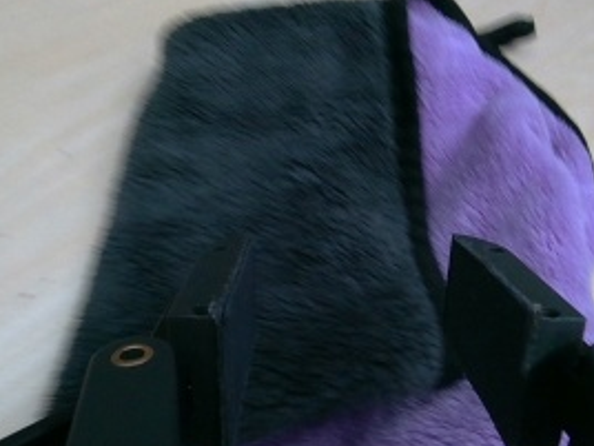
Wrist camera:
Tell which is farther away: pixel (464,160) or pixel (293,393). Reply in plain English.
Pixel (464,160) is the farther one.
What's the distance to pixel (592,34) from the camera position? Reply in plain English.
That's 11.2 inches.
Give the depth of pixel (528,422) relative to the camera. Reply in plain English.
2.8 inches or so.
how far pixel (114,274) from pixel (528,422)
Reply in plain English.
5.0 inches
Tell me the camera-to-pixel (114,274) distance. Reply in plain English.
The camera is 6.2 inches from pixel (114,274).
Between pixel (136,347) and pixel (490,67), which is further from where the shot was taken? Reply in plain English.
That would be pixel (490,67).
